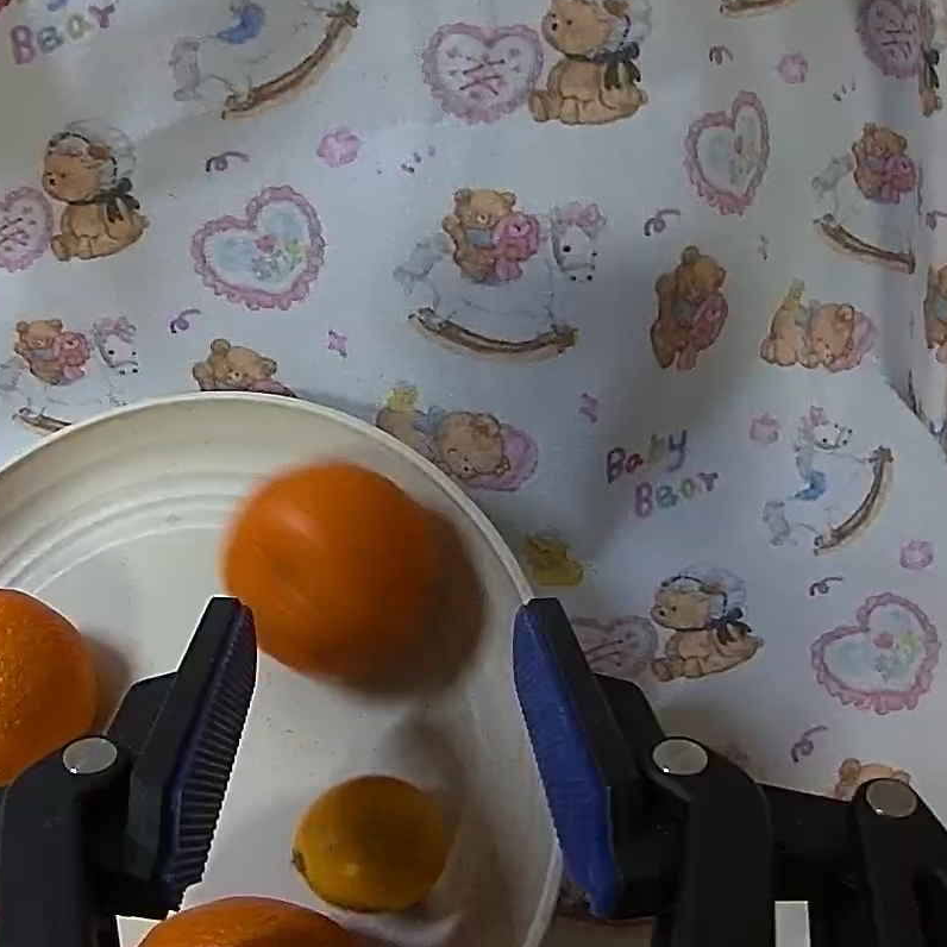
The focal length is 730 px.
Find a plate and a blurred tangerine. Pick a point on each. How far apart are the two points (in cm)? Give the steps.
Plate: pixel (101, 458), depth ≈ 19.9 cm
Blurred tangerine: pixel (333, 564), depth ≈ 14.1 cm
Gap in the image plane ≈ 7.4 cm
Depth gap = 19.9 - 14.1 = 5.8 cm
Straight-line distance = √(gap in the image plane² + depth gap²) = √(7.4² + 5.8²) = 9.4 cm
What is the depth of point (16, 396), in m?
0.21
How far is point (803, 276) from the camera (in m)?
0.19
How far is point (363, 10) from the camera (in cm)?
15.1
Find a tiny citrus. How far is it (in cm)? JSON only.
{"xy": [369, 841], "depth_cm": 11.4}
